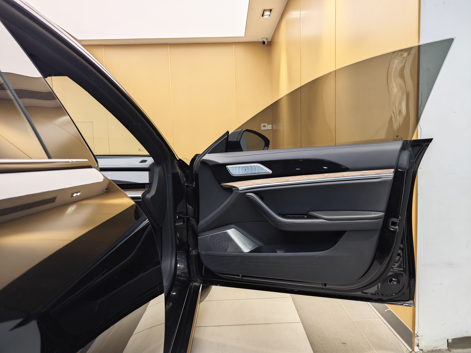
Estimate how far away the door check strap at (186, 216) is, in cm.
166.5
